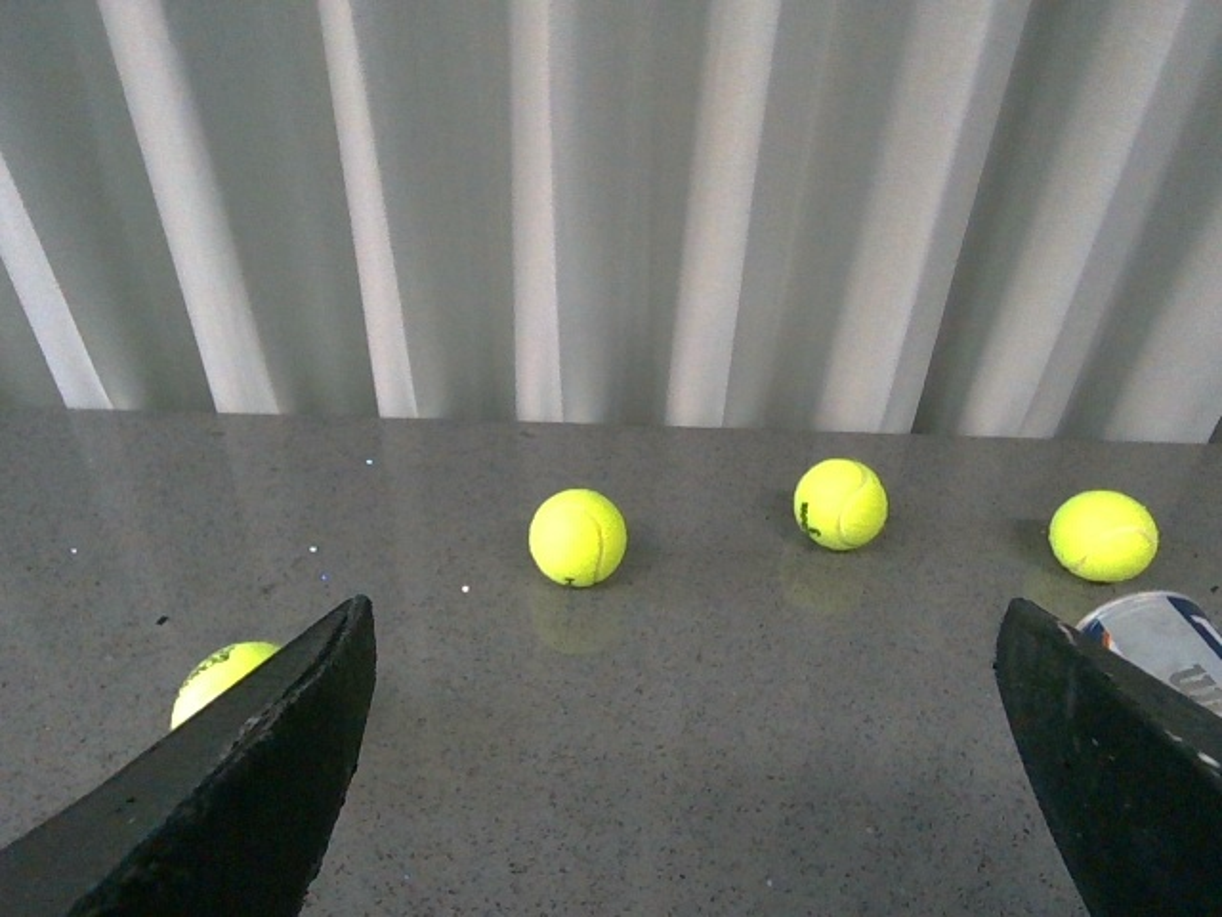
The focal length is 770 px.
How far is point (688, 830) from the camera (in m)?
0.378
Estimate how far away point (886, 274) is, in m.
0.668
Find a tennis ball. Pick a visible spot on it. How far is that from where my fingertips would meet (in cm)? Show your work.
Where the fingertips would meet: pixel (676, 630), depth ≈ 10.2 cm
Tennis ball: pixel (1100, 533), depth ≈ 53.5 cm
Ahead = object depth - fingertip depth = 53.5 - 10.2 = 43.3 cm
Right of the fingertips ≈ 33.8 cm
Down from the fingertips ≈ 2.4 cm
Straight-line distance = sqrt(ahead^2 + right^2 + down^2) = sqrt(43.3^2 + 33.8^2 + 2.4^2) = 55.0 cm
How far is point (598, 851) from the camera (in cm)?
36.7
